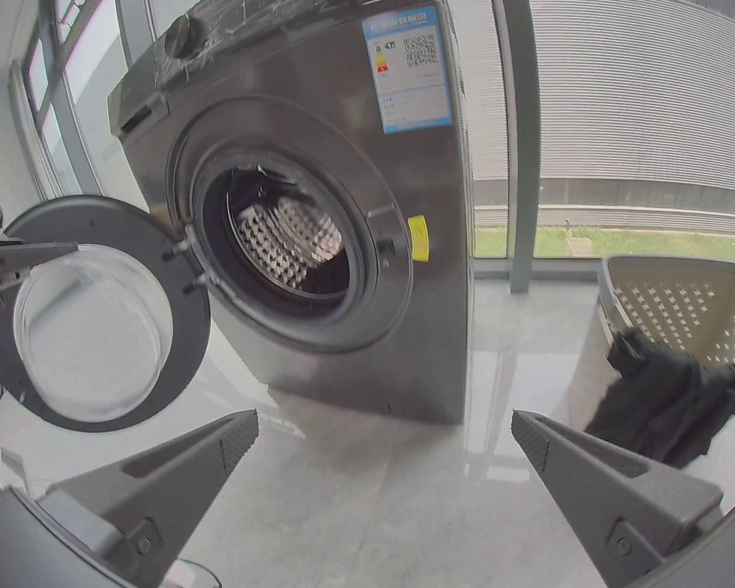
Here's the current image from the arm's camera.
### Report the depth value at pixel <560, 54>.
48 cm

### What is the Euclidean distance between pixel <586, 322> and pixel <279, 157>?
92 cm

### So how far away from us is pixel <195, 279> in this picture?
48 cm

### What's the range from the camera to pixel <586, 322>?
69 cm

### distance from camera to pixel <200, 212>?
41 cm

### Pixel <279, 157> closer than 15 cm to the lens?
no

